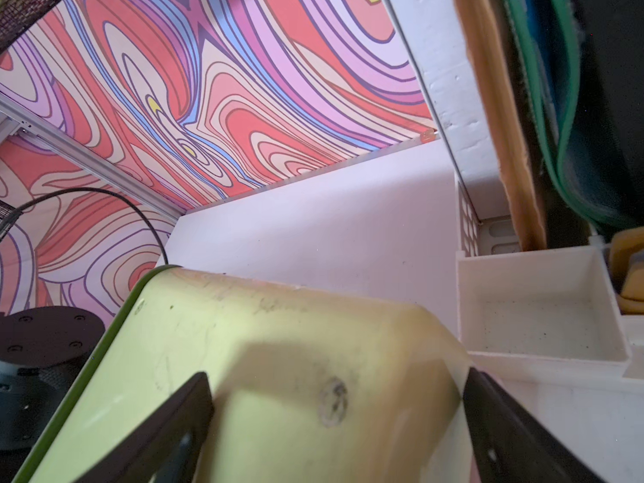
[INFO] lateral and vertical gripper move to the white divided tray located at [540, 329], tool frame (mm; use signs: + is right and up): +159, -90
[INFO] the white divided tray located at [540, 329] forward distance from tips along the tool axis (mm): 115
